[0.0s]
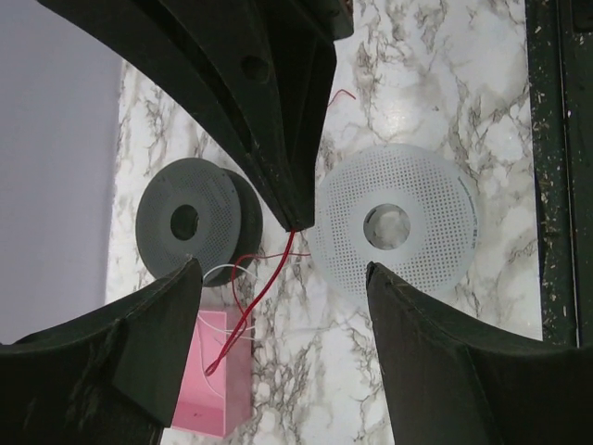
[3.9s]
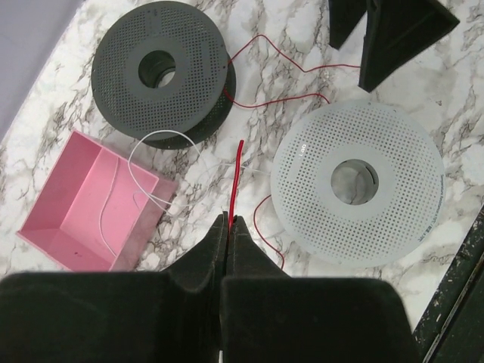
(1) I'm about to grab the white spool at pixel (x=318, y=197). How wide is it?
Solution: About 19.7 cm.
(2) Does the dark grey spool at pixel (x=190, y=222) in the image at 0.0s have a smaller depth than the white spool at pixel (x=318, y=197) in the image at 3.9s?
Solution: Nope.
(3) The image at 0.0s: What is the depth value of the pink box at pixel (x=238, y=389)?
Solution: About 51.6 cm.
